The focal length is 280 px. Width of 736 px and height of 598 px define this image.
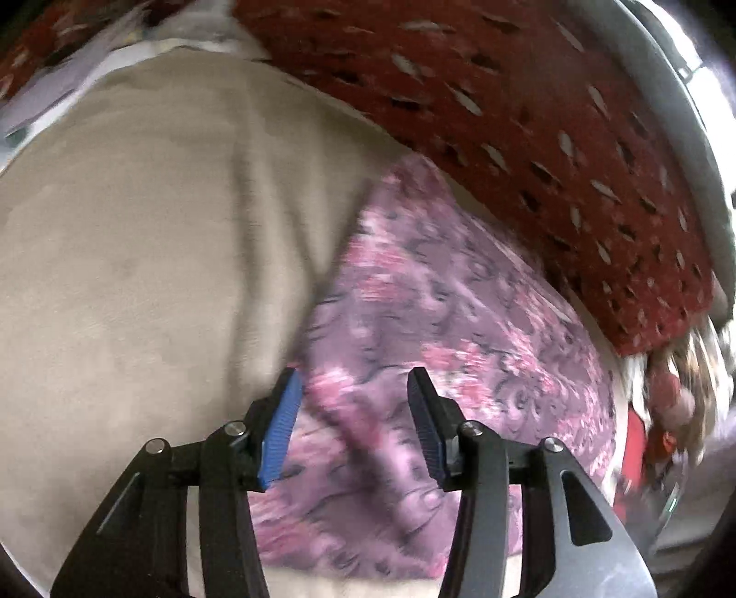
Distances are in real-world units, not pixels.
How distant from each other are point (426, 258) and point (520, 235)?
1.000 ft

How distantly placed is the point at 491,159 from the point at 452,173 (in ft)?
0.202

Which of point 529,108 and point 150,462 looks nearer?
point 150,462

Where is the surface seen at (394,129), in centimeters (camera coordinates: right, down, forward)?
(4.3, -24.4, 33.2)

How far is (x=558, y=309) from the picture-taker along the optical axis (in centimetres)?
25.4

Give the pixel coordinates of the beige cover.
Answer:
(152, 257)

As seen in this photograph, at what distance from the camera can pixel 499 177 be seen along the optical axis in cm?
33.0

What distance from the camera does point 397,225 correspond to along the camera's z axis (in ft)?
0.559

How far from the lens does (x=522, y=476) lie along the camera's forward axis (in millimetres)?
64

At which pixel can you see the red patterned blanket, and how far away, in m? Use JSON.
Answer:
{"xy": [528, 120], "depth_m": 0.248}

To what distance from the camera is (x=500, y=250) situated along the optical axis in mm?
226

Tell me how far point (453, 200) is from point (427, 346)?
0.128 m

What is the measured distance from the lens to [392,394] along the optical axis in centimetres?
12.8

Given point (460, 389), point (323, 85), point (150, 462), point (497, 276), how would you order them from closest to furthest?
1. point (150, 462)
2. point (460, 389)
3. point (497, 276)
4. point (323, 85)

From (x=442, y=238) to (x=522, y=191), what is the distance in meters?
0.248

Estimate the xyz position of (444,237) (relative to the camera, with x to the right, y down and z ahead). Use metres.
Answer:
(0.058, -0.049, 0.191)

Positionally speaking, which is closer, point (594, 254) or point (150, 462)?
point (150, 462)

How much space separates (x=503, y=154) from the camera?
0.985ft

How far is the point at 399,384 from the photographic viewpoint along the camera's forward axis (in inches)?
5.20
